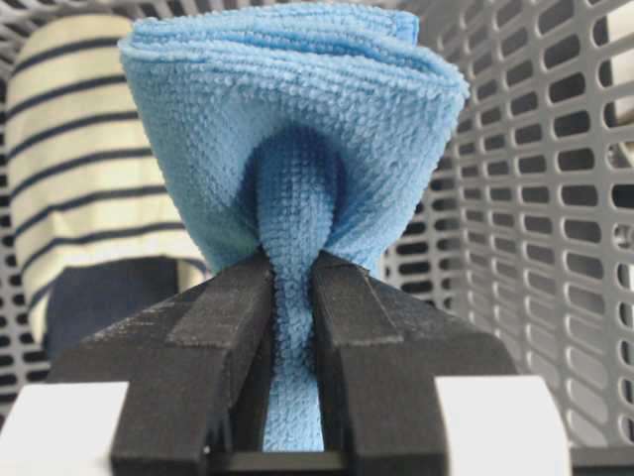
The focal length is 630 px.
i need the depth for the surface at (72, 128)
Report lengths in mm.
313 mm.
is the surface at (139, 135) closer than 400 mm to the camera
Yes.
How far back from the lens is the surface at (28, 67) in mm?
320 mm.
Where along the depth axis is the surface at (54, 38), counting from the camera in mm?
323 mm.
